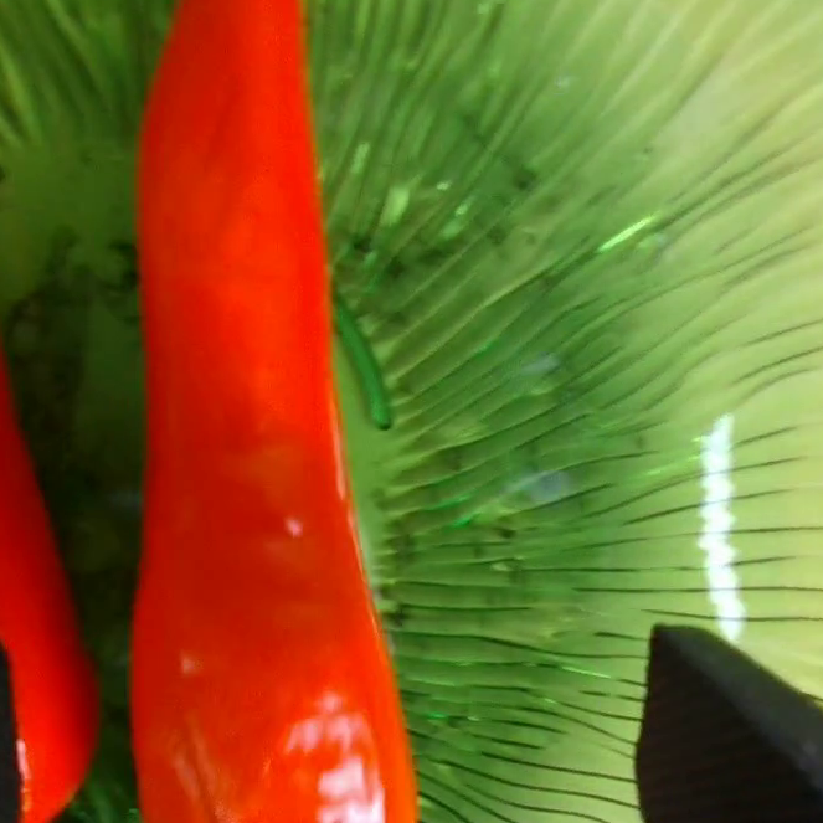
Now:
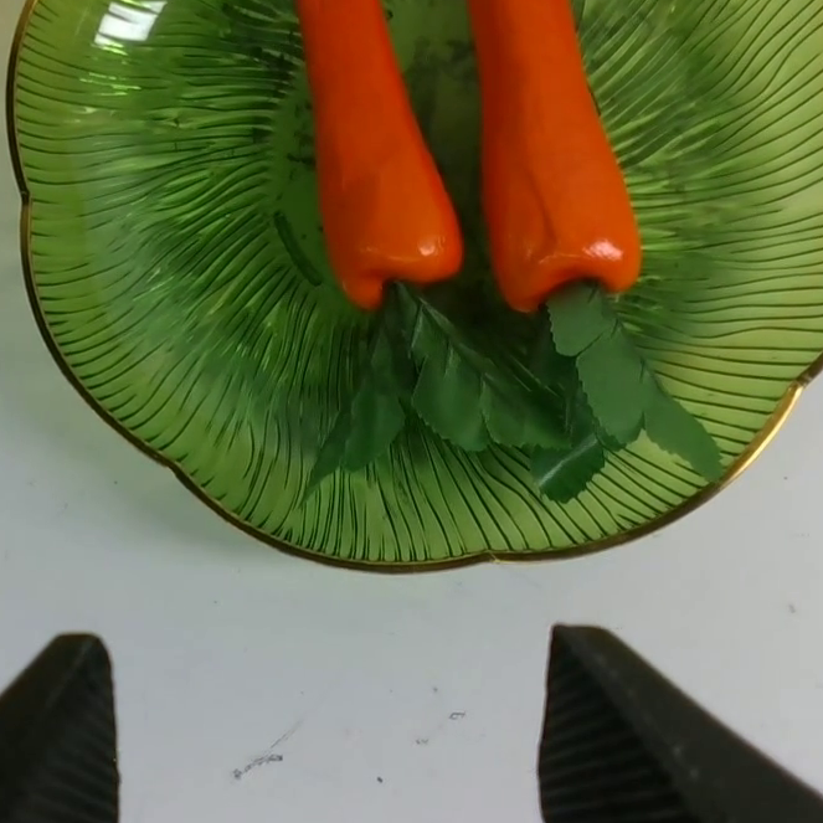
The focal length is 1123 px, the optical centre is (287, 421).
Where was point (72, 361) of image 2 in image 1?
out of view
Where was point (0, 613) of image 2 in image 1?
out of view
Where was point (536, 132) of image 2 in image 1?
[255, 585]
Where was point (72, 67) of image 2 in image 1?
out of view
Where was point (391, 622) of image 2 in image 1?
out of view
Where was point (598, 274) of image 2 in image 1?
out of view
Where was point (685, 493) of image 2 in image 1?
out of view
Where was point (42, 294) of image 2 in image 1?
out of view
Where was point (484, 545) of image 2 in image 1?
out of view
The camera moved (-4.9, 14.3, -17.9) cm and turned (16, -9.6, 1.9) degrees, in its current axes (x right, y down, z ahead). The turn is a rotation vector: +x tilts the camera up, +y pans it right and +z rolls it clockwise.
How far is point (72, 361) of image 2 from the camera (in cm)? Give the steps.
Same point in image 1: out of view, so can't triangulate
Estimated depth ≈ 33.0 cm
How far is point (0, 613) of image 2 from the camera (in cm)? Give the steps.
Same point in image 1: out of view, so can't triangulate
Estimated depth ≈ 37.3 cm
